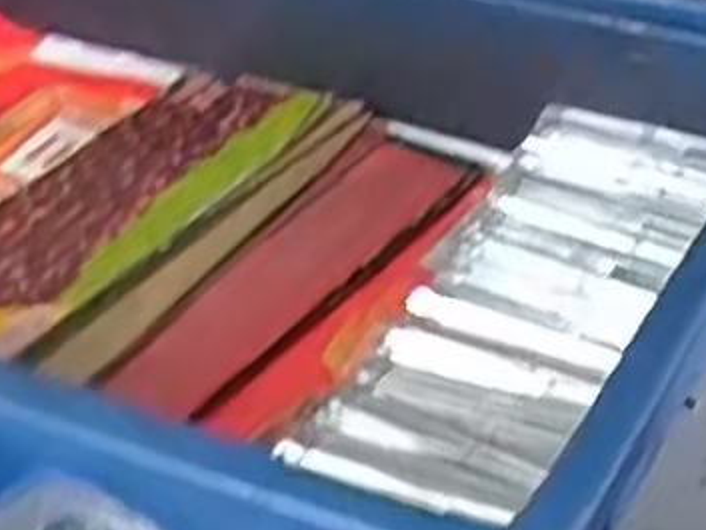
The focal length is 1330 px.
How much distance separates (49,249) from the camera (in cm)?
50.4

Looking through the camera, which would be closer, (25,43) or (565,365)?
(565,365)

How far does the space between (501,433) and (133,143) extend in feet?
0.762

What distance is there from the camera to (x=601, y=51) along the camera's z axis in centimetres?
51.7

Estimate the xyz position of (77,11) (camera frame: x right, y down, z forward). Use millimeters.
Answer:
(-136, -126, 663)

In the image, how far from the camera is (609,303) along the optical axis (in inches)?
18.19

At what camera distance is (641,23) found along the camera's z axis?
510 millimetres

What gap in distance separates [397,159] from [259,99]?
77 mm

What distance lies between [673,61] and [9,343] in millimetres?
263

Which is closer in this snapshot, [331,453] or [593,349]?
[331,453]

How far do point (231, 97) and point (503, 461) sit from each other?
0.850 ft

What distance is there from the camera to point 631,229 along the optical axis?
48.4 centimetres

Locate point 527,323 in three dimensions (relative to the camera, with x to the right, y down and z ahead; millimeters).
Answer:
(61, 20, 465)

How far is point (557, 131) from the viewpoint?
0.530 meters

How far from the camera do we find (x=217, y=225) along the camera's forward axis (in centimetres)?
50.8

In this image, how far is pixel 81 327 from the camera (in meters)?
0.467

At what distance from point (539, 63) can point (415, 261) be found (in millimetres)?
115

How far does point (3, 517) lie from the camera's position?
360 millimetres

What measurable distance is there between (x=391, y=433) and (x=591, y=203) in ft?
0.457

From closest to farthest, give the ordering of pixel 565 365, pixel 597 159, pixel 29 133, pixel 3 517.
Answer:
pixel 3 517, pixel 565 365, pixel 597 159, pixel 29 133

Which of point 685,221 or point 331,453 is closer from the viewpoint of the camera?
point 331,453

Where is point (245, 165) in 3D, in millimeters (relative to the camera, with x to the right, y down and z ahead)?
(-43, -40, 537)

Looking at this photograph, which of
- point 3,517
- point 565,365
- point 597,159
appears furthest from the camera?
point 597,159
